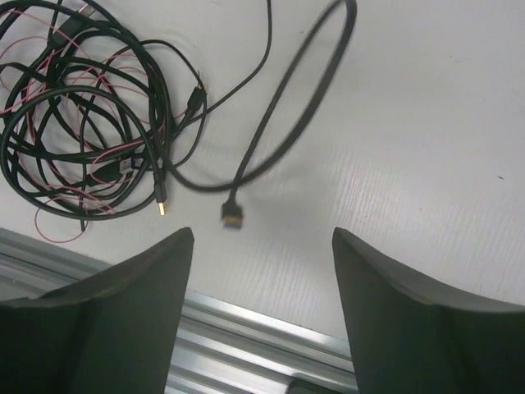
[request] Not the length, the width: how wide is the plug at [232, 217]?
(A) 2.1 centimeters
(B) 4.4 centimeters
[reply] A
